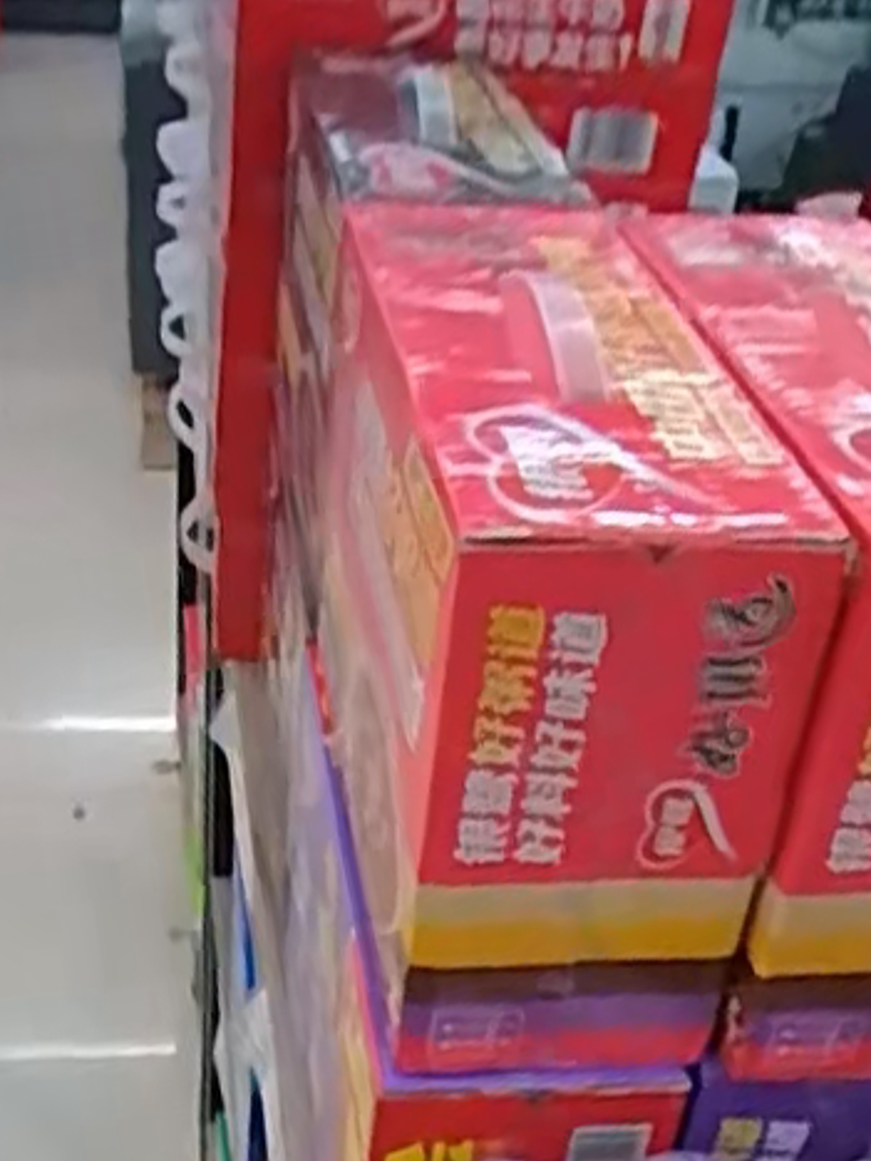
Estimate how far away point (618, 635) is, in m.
0.505
